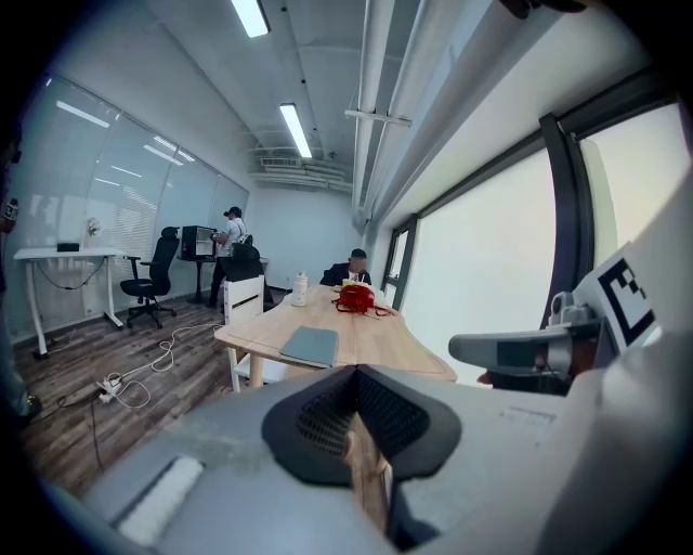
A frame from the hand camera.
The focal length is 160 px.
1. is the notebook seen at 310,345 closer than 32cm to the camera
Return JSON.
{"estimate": false}
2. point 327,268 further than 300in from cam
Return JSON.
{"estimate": false}
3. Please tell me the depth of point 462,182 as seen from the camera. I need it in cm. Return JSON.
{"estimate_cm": 91.0}
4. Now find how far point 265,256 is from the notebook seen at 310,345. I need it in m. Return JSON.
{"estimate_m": 3.865}
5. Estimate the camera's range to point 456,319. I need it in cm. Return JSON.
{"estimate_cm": 96.1}
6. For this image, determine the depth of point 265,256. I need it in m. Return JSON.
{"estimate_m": 3.716}
